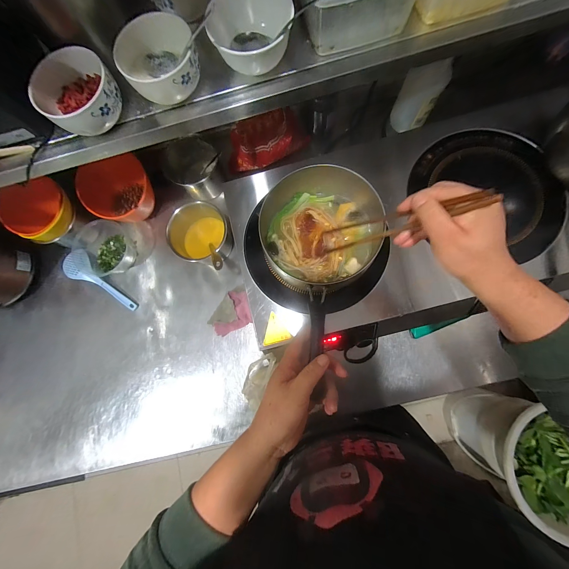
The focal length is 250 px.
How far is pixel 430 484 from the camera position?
23.3 cm

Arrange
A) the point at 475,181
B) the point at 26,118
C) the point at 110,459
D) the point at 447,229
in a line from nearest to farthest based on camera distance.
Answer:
the point at 447,229
the point at 26,118
the point at 475,181
the point at 110,459

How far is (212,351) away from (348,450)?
15.51 inches

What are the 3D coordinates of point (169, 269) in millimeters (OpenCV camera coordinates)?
(-303, -39, 646)

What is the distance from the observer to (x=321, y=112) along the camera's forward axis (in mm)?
607

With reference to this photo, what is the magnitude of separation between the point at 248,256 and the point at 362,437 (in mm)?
367

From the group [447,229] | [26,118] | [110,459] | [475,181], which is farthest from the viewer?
[110,459]

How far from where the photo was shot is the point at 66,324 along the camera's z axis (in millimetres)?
644

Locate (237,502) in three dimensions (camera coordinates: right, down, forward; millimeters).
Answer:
(-52, 240, 272)

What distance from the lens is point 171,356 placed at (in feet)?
1.980

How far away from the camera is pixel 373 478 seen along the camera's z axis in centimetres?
24.7

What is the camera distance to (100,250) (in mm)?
655

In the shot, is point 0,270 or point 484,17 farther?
point 0,270

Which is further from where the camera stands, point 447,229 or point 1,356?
point 1,356

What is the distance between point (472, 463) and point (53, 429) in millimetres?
1531

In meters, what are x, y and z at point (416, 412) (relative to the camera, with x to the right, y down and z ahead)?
(0.661, 0.640, 1.231)

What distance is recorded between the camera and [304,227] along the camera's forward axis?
0.476 m

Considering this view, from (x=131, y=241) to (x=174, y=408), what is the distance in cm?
44.2

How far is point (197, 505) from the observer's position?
272 mm

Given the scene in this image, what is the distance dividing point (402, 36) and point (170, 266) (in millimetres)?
636

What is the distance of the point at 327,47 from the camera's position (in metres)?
0.352

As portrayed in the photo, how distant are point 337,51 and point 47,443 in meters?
0.995

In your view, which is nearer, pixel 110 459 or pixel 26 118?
pixel 26 118
